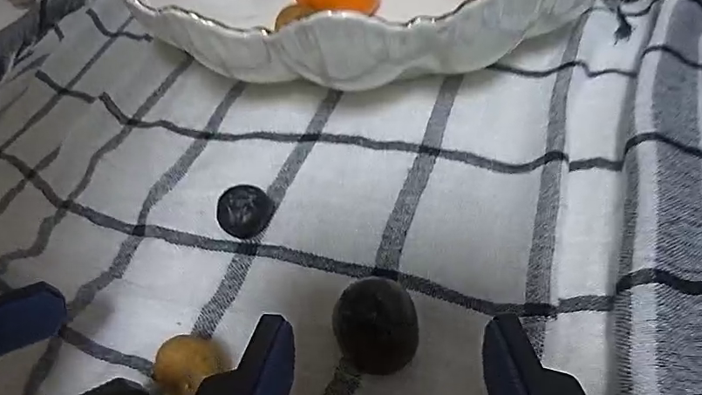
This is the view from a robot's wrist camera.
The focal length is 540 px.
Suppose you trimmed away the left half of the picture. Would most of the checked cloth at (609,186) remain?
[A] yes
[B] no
A
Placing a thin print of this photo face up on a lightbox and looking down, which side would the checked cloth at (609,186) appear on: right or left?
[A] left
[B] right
B
